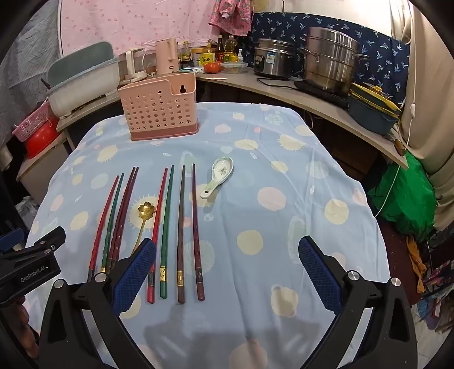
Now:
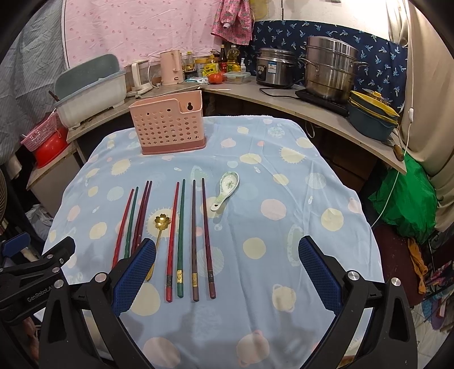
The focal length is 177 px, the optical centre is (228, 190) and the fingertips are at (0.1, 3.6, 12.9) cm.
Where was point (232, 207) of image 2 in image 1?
[225, 195]
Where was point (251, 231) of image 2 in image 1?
[246, 222]
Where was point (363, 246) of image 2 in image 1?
[370, 241]
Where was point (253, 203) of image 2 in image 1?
[248, 192]
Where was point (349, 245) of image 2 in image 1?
[355, 241]
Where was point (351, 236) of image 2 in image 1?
[358, 230]
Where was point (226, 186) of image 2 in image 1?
[219, 172]
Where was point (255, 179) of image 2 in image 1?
[252, 166]
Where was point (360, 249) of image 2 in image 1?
[366, 244]
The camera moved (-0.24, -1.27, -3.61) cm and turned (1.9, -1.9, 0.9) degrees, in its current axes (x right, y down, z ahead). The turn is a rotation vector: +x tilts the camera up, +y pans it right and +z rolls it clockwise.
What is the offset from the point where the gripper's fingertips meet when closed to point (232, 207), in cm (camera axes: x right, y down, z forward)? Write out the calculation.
In image 1: (225, 195)
Lens distortion: small
With the camera's turn undone = (225, 195) rotated by (-1.9, 1.9, -0.9) degrees = (231, 201)
Parallax in y = 201 - 207 = -6 px, too small to triangulate
Estimated depth ≈ 31.4 cm
Right of the camera = (x - centre x) · depth / focal length = (232 - 228) · 31.4 / 177 = 0.7 cm
Down from the camera = (y - centre y) · depth / focal length = (207 - 190) · 31.4 / 177 = 3.0 cm
Offset = (right, down, depth) - fingertips = (0.7, 3.0, 31.4) - (0.1, 3.6, 12.9) = (0.6, -0.6, 18.5) cm
Between the fingers? no
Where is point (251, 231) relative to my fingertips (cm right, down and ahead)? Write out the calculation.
In image 1: (246, 222)
Lens distortion: small
With the camera's turn undone = (246, 222) rotated by (-1.9, 1.9, -0.9) degrees = (253, 228)
Parallax in y = 228 - 231 = -3 px, too small to triangulate
Estimated depth ≈ 27.6 cm
Right of the camera ≈ 3.7 cm
Down from the camera ≈ 6.5 cm
Offset = (right, down, depth) - fingertips = (3.7, 6.5, 27.6) - (0.1, 3.6, 12.9) = (3.6, 2.9, 14.7) cm
Between the fingers? no
